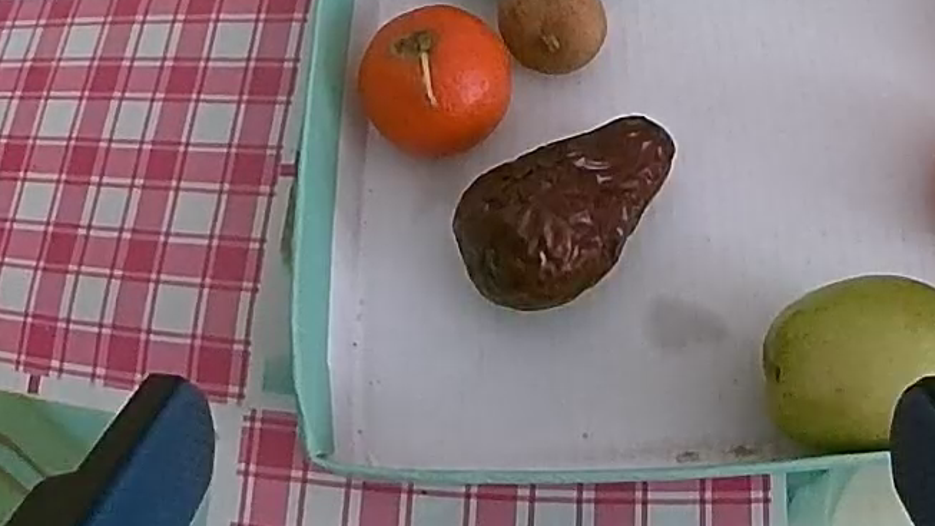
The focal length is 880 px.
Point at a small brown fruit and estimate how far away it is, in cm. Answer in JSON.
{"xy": [553, 19], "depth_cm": 20.2}
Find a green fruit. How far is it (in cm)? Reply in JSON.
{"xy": [855, 343], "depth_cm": 15.6}
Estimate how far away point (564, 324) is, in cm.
19.1
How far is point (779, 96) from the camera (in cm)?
21.3
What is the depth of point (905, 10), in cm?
22.4
